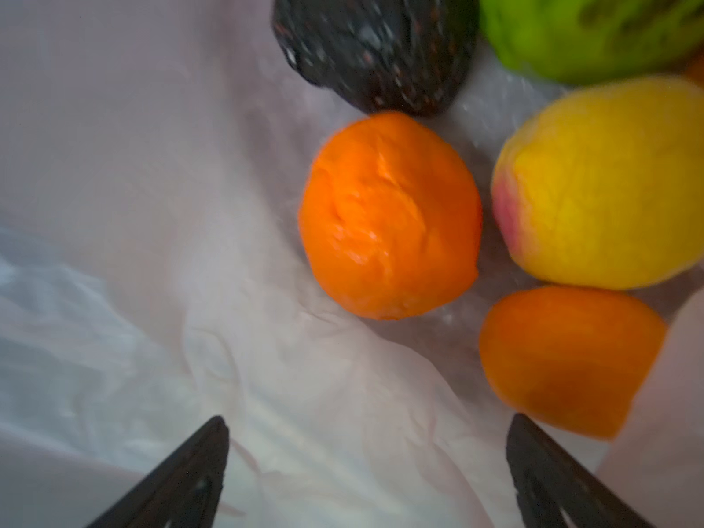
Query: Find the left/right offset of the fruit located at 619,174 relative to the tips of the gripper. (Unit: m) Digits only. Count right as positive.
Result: +0.069
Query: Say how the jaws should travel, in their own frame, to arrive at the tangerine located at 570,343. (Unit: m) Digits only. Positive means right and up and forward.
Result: +0.064, +0.023, +0.012
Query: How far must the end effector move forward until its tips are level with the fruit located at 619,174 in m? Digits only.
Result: 0.021
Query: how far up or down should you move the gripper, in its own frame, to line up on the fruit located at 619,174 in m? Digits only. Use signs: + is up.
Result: +0.072
